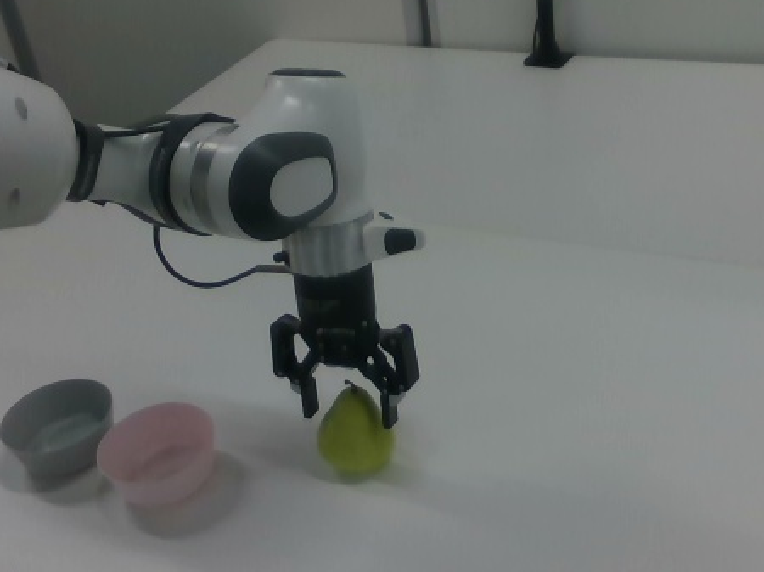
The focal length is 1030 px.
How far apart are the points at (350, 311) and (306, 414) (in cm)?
14.5
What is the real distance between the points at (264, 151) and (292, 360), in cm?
28.6
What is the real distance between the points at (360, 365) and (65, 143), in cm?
39.1
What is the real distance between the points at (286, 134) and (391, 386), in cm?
27.3
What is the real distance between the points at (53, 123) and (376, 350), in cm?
42.4
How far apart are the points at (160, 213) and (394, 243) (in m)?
0.21
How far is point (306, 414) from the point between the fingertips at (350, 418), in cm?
4.5
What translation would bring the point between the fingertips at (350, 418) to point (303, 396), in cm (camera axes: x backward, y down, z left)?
0.0, -2.2, 4.7
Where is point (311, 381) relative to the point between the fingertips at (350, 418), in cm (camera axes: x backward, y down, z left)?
-0.9, -3.6, 4.0
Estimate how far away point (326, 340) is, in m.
0.98
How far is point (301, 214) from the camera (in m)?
0.85
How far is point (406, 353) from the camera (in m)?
0.96
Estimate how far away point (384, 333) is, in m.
0.96
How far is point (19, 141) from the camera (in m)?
0.64
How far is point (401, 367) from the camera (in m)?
0.96
